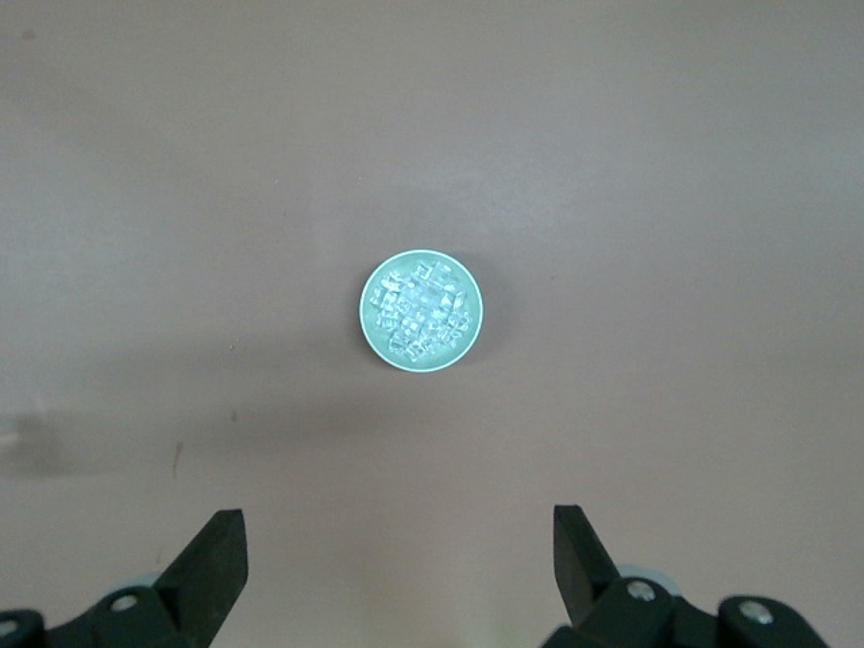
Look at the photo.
Q: What's the vertical misalignment between the gripper heading and the pale green bowl at 367,311, seen in the wrist cam in centimeters?
A: up 2.7 centimeters
Q: Say whether the ice at 421,308 is less than 18 centimeters from the pincer tips.
A: no
Q: From the wrist camera view, is the pale green bowl at 367,311 on the gripper's left side?
A: yes
Q: Forward distance along the tool axis, fingertips to the pale green bowl at 367,311 in centimeters?
A: about 42.9 centimeters
